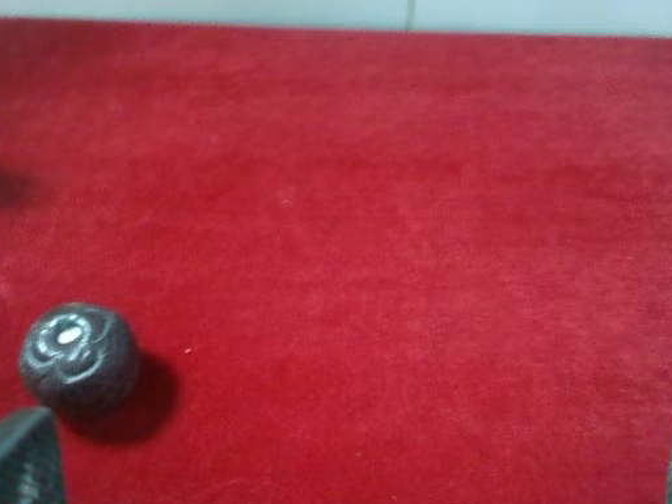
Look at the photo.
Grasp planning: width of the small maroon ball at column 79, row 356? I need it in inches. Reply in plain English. For the small maroon ball at column 79, row 356, the width is 2.2 inches.
